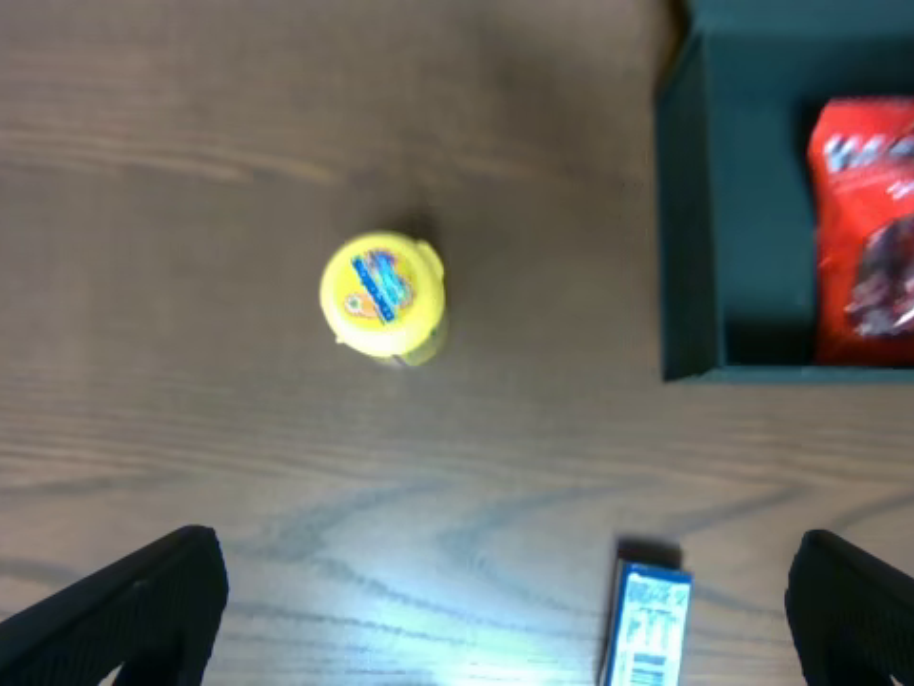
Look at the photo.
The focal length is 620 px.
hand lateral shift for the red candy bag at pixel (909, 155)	Right by 23 cm
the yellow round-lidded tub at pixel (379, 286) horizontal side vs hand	Left
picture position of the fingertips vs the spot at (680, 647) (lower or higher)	Higher
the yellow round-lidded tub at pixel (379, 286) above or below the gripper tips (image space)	Above
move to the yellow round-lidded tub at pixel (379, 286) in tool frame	Left by 5 cm; down by 3 cm; forward by 19 cm
